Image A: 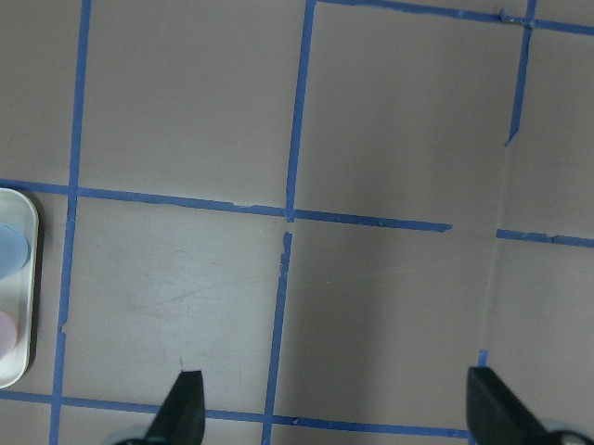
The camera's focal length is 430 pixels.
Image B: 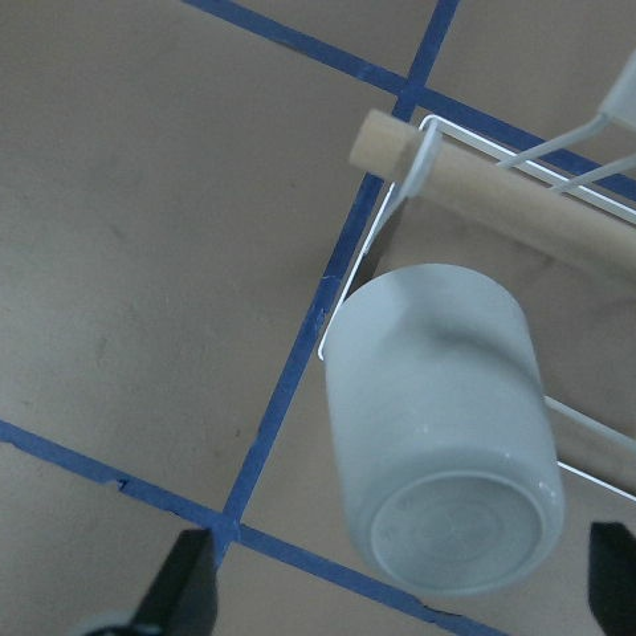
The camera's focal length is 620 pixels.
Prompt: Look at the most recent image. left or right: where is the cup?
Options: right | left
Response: right

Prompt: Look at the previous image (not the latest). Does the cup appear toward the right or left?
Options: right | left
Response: left

